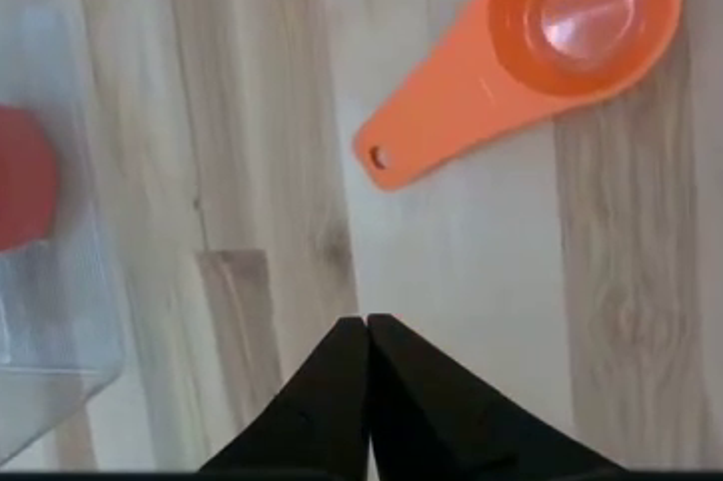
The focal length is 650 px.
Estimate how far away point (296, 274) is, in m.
0.301
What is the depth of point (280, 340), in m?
0.310
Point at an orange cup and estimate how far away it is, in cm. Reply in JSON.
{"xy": [564, 28], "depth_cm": 22.3}
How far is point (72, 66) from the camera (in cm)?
33.6
